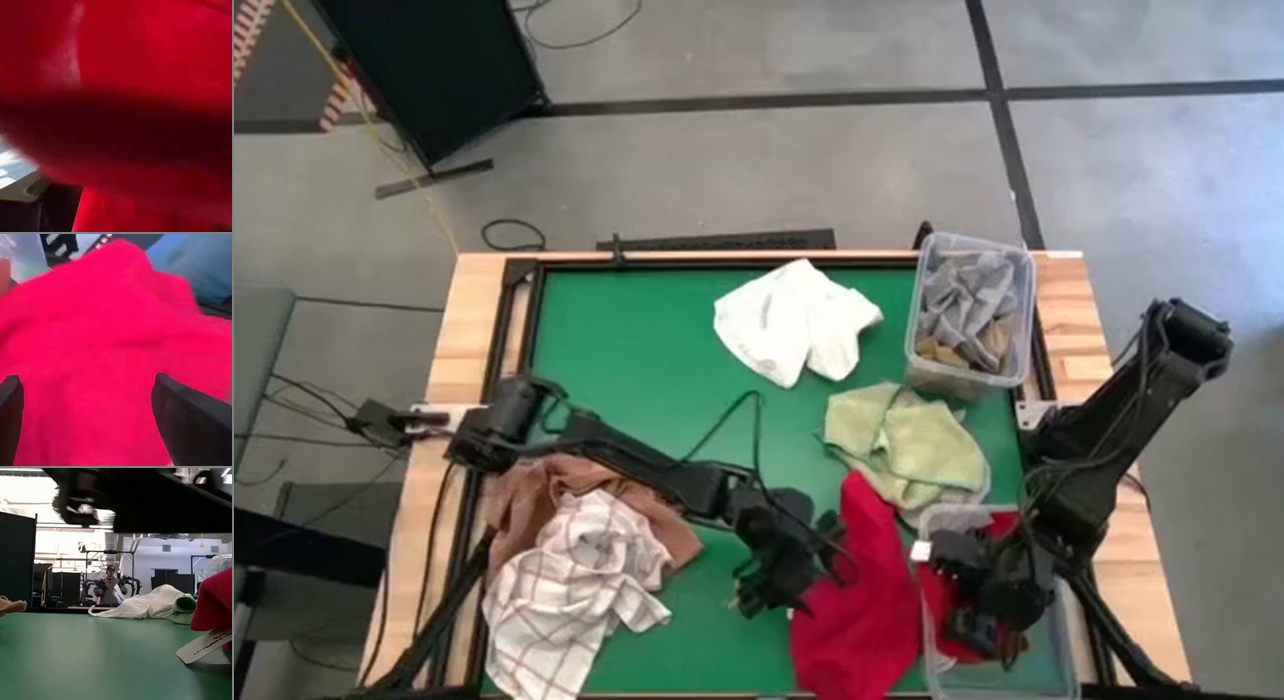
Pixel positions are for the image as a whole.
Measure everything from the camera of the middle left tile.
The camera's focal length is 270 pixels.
How much is the distance from the surface at <176, 430> to the surface at <206, 418>? (in m)
=> 0.017 meters
How much is the distance from the surface at <8, 418> to the surface at <186, 451>? (in m)
=> 0.056 meters
How much is the distance from the surface at <200, 412> to the surface at <160, 411>? (in m)
=> 0.024 meters
What depth would a depth sensor at the camera report for the surface at <176, 430>? (in m)
=> 0.093 meters
What depth does the camera see the surface at <186, 451> at? (in m)
=> 0.088 meters
Check which of the surface at <206, 418> and the surface at <160, 411> is farther from the camera.
=> the surface at <160, 411>
What's the depth of the surface at <167, 419> in this frame? (in m)
=> 0.098 meters
Depth estimate for the surface at <8, 418>, please. (in m)
=> 0.079 meters
